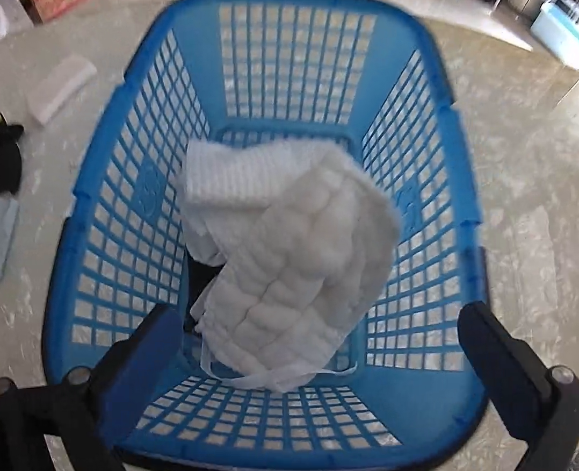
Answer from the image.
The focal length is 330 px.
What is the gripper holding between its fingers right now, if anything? Nothing, it looks empty
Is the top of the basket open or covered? The top of the basket is open.
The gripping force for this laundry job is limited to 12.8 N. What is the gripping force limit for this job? The gripping force limit is 12.8 N.
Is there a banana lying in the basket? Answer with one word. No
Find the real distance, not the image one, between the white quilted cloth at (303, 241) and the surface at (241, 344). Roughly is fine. ~78 millimeters
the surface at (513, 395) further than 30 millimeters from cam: Yes
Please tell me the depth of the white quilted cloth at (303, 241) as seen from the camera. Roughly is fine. 189 millimeters, roughly.
